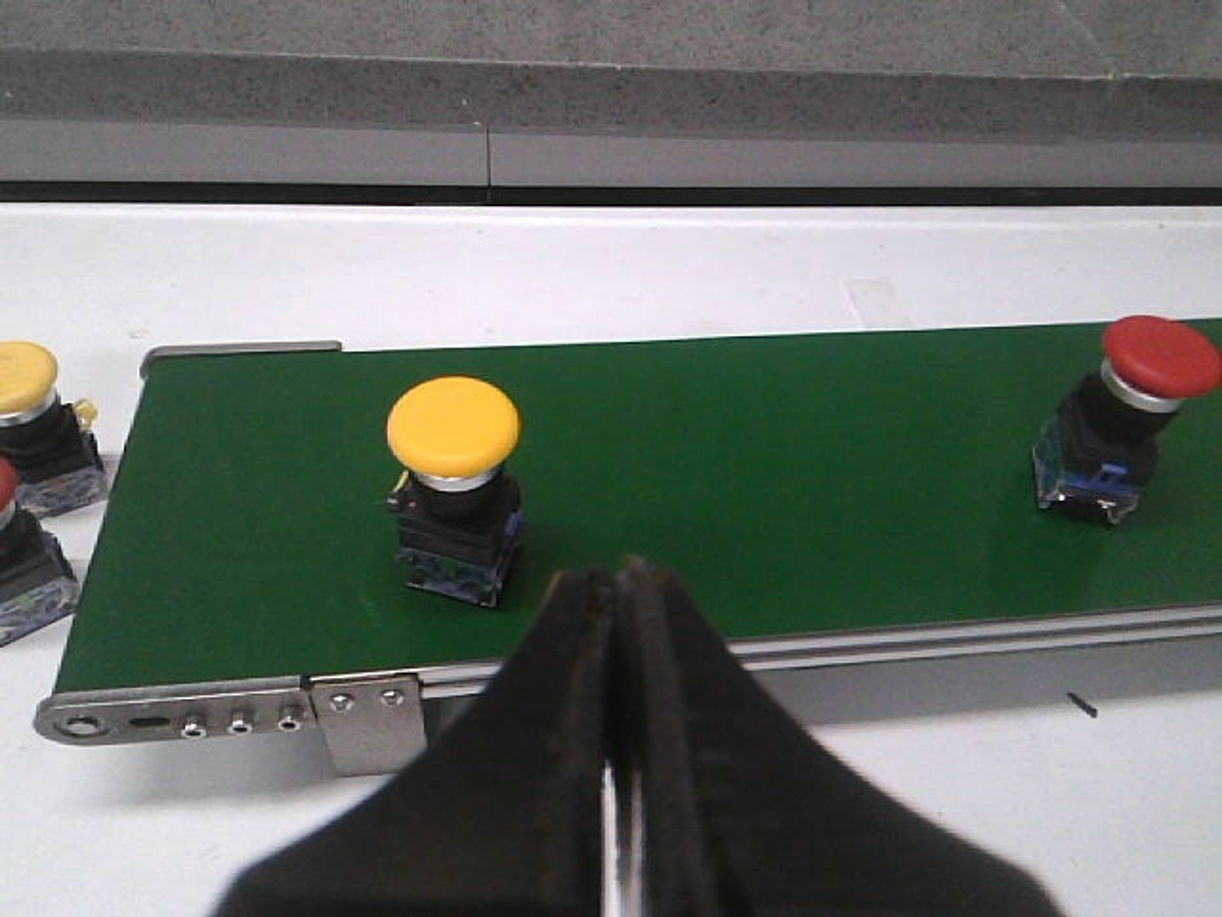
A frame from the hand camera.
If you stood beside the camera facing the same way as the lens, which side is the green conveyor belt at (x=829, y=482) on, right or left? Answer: right
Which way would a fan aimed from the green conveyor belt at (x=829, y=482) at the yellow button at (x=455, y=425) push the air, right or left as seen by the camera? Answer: left
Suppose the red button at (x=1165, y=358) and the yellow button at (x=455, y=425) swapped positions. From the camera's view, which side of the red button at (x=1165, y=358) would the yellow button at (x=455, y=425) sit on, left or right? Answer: right
